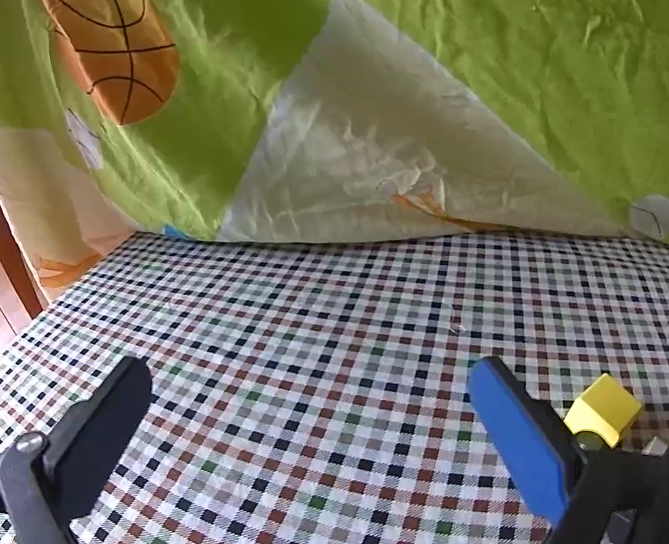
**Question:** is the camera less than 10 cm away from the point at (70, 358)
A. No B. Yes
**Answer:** A

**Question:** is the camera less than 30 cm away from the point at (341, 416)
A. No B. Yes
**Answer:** B

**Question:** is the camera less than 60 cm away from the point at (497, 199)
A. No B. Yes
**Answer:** B

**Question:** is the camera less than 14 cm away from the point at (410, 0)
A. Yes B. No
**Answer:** B

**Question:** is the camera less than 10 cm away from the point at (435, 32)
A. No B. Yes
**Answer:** A

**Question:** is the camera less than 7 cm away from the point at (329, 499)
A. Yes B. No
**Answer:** B

